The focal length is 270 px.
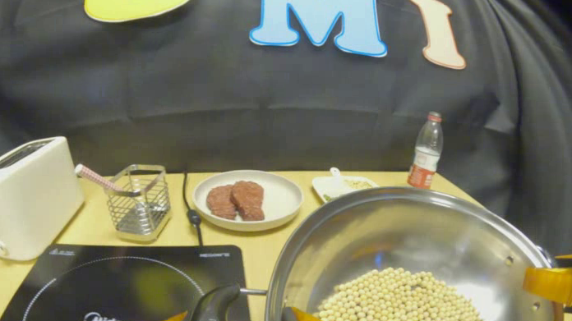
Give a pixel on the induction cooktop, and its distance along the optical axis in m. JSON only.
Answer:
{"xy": [102, 309], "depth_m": 0.174}

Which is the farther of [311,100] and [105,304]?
[311,100]

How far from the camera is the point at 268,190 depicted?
1.833 feet

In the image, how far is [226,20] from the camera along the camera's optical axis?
0.530m

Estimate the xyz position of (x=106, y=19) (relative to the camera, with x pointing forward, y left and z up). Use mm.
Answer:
(432, 388, 414)

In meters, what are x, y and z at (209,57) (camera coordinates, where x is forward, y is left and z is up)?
(0.549, 0.162, 0.278)

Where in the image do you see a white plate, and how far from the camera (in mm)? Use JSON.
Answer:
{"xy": [248, 199], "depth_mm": 494}

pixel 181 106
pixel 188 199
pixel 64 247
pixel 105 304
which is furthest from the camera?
pixel 181 106

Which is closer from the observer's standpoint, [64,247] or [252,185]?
[64,247]

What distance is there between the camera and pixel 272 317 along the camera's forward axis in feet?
0.375

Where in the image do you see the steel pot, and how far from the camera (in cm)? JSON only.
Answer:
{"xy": [414, 263], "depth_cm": 25.4}

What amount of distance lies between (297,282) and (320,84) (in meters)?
0.554

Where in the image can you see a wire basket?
(139, 201)

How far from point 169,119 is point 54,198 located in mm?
332

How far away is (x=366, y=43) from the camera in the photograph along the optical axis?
24.13 inches

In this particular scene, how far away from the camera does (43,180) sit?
300 mm

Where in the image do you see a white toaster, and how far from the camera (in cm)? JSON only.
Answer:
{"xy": [22, 197], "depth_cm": 23.9}

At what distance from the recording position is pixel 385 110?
674 mm

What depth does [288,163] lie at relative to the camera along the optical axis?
2.237 feet

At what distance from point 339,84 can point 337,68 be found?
46mm

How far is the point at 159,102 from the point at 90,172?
12.19 inches

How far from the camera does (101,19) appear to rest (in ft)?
1.402
